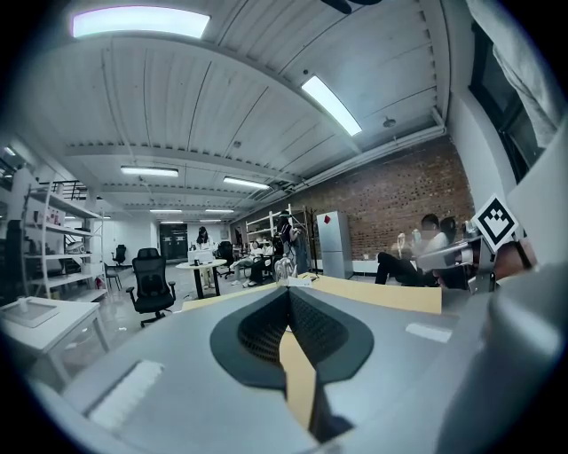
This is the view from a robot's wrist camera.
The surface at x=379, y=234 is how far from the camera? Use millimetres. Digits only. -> 2504
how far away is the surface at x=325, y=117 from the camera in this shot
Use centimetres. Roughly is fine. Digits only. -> 155
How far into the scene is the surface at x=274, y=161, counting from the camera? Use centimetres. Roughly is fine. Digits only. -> 296
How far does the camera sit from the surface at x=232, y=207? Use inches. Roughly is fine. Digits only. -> 202
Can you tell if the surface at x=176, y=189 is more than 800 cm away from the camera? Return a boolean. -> false
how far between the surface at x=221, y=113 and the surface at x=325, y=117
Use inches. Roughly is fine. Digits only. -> 57
